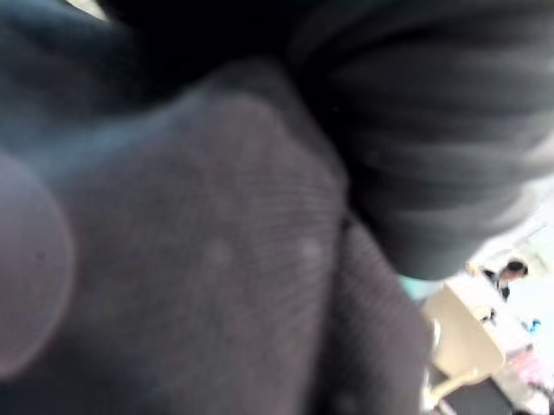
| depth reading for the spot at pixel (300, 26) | 2.4 inches |
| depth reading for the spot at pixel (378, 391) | 2.5 inches |
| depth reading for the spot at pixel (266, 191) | 2.7 inches |
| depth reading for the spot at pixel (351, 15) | 2.2 inches |
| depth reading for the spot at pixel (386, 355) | 2.6 inches |
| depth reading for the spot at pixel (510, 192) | 3.4 inches |
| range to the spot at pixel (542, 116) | 2.8 inches |
